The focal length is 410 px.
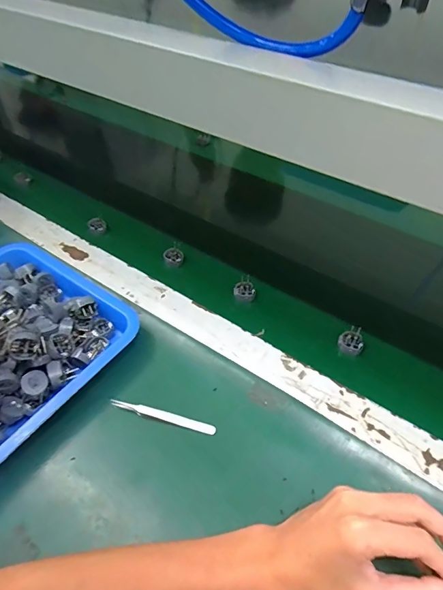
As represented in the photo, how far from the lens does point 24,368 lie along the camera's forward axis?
0.43m

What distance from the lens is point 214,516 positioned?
1.242 ft

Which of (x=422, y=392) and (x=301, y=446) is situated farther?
(x=422, y=392)

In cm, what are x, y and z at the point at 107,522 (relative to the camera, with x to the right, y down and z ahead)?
(-10.5, 21.0, 37.4)

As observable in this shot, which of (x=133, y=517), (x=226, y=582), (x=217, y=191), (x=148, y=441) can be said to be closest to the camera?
(x=226, y=582)

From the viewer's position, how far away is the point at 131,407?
1.440 feet

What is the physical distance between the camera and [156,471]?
0.40 metres

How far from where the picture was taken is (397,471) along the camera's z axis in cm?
38.5

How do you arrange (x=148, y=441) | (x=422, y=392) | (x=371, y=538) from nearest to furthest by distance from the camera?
(x=371, y=538) → (x=148, y=441) → (x=422, y=392)

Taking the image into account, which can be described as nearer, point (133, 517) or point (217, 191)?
point (133, 517)

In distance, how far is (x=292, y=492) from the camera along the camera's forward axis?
38.2 cm

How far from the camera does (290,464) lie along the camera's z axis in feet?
1.30

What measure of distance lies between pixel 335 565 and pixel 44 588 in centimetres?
20.5

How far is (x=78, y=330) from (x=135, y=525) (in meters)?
0.22

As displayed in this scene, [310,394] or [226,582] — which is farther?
[310,394]

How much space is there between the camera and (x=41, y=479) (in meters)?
0.40

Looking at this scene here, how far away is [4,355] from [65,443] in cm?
11.1

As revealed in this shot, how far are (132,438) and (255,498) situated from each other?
0.14 metres

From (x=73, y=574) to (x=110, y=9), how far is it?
1.09 meters

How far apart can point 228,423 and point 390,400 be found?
8.18 inches

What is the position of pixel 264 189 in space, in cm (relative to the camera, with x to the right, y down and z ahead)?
(15.2, -37.0, 142.4)

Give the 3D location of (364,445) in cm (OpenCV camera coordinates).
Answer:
(14.1, 14.9, 39.9)

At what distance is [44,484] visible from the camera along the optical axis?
39.6 cm
